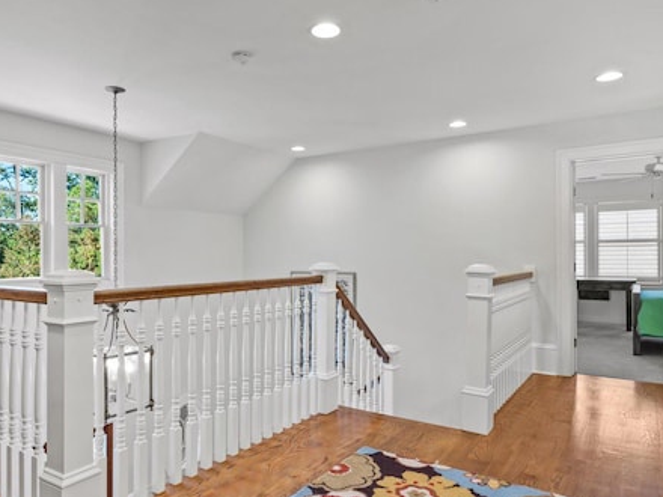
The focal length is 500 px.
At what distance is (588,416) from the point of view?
3809 mm

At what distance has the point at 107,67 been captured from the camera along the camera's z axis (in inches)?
135

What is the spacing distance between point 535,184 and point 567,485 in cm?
326

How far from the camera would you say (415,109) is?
15.1ft

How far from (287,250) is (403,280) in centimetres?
174

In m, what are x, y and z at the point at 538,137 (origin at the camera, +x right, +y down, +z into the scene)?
(2.10, -1.13, 5.18)

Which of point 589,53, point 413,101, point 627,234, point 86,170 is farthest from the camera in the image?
point 627,234

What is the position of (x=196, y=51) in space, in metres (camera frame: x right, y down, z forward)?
(-0.89, -1.29, 3.22)

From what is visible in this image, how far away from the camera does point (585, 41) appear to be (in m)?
3.13

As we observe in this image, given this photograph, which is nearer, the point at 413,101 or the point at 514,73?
the point at 514,73

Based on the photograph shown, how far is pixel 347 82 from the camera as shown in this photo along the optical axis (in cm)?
385

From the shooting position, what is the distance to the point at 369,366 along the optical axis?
4228 mm

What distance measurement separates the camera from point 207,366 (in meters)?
2.70

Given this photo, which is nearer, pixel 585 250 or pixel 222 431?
pixel 222 431

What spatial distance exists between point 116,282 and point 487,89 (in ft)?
14.2

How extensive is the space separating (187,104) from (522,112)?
3061mm

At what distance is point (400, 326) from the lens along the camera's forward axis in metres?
6.07

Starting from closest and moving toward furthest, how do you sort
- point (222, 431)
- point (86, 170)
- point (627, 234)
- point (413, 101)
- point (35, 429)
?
point (35, 429) < point (222, 431) < point (413, 101) < point (86, 170) < point (627, 234)

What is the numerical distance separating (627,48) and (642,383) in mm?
3136

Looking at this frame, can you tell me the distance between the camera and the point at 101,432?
86.6 inches

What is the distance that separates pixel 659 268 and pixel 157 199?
757cm

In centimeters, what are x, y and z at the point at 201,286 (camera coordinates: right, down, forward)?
(-67, 20, 253)

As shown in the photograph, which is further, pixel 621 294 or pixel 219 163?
pixel 621 294
